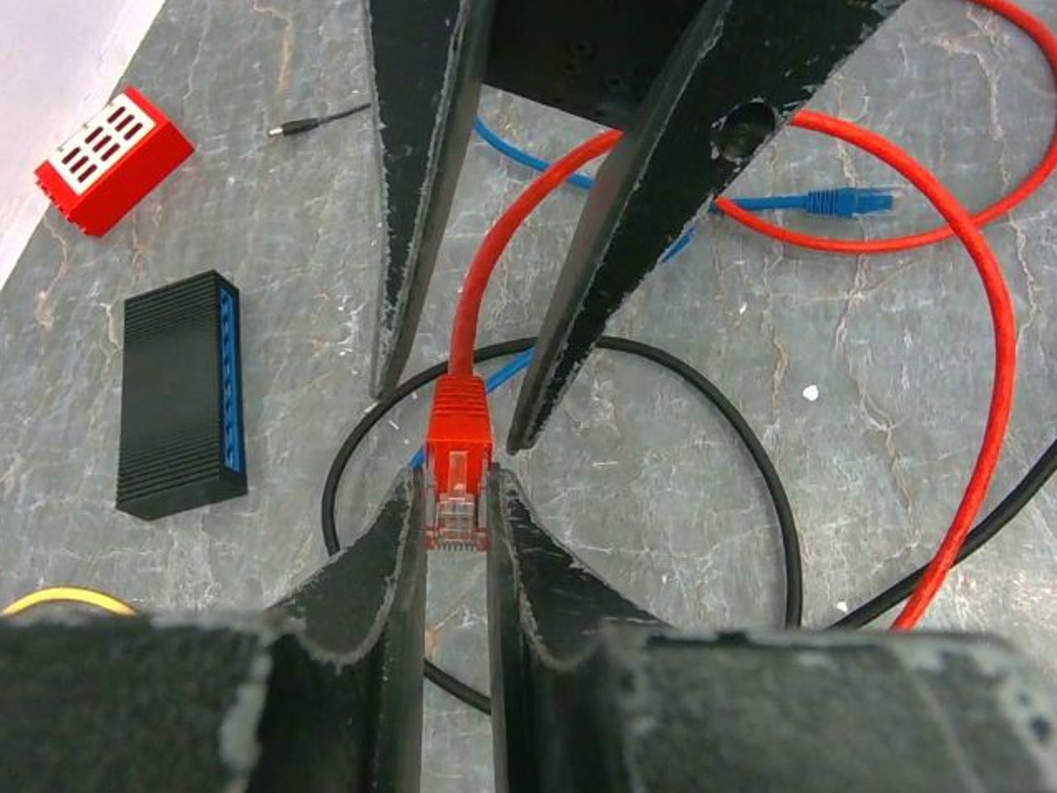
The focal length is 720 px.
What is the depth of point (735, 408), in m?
0.339
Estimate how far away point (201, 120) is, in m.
0.541
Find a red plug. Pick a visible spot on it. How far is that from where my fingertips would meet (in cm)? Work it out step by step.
Where the fingertips would meet: at (459, 486), depth ≈ 14.9 cm
Red plug: at (460, 423), depth ≈ 14.7 cm
Forward = object depth - fingertip depth = 14.7 - 14.9 = -0.2 cm
Right of the fingertips ≈ 0.0 cm
Down from the fingertips ≈ -1.3 cm
Distance = sqrt(forward^2 + right^2 + down^2) = sqrt((-0.2)^2 + 0.0^2 + (-1.3)^2) = 1.3 cm
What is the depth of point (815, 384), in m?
0.342
